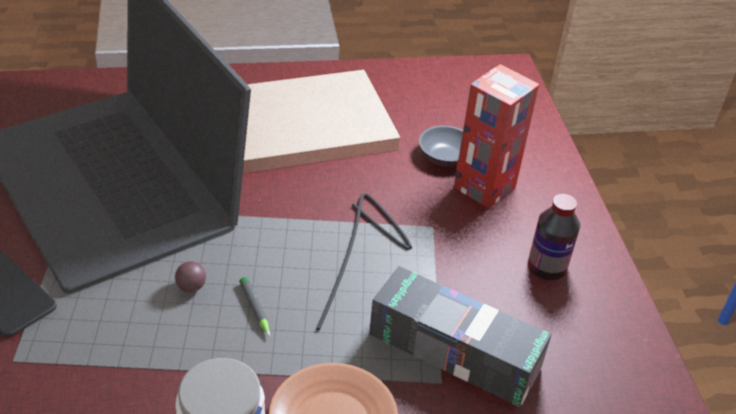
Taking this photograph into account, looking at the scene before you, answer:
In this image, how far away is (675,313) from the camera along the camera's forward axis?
2.349m

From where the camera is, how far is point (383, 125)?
144.4cm

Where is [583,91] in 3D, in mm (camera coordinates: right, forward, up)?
(638, 2757, 341)

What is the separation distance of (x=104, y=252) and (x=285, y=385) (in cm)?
32.5

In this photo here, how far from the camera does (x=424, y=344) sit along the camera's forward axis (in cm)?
112.2

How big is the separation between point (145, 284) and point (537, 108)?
71.5 centimetres

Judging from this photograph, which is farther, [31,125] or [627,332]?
[31,125]

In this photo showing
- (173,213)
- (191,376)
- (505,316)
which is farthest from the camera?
(173,213)

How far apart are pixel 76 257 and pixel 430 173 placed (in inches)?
20.61

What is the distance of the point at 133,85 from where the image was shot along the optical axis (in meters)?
1.457

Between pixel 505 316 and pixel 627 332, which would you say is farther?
pixel 627 332

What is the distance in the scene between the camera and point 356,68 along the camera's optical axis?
160.1 cm

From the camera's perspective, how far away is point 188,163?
1.351 m

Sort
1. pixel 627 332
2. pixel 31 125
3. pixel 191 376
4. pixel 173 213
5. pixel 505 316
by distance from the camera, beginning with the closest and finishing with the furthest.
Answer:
pixel 191 376 < pixel 505 316 < pixel 627 332 < pixel 173 213 < pixel 31 125

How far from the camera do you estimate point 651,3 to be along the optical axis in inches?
101.64

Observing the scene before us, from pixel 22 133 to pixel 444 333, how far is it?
726 mm

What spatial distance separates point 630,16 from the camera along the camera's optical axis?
2.599 metres

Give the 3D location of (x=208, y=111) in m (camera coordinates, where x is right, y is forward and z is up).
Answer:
(-0.214, 1.249, 0.128)

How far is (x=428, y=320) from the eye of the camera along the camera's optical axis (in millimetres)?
1103

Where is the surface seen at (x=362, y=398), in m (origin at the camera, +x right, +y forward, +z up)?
(-0.006, 1.085, -0.223)

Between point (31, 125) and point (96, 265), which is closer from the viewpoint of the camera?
point (96, 265)

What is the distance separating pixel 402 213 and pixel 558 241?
24.0cm

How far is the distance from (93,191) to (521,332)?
24.72 inches
